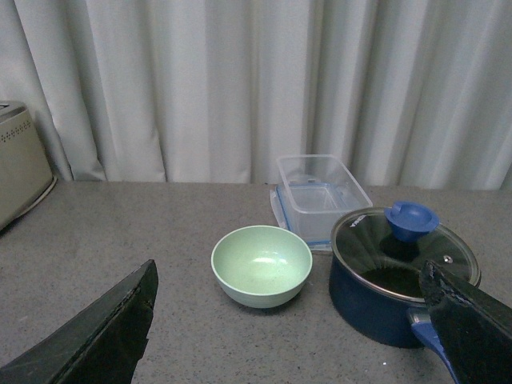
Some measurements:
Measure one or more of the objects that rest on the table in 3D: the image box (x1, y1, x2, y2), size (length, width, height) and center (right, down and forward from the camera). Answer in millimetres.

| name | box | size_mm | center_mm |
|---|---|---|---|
| light green bowl | [211, 226, 312, 308] | [130, 129, 58] | [9, 111, 436] |

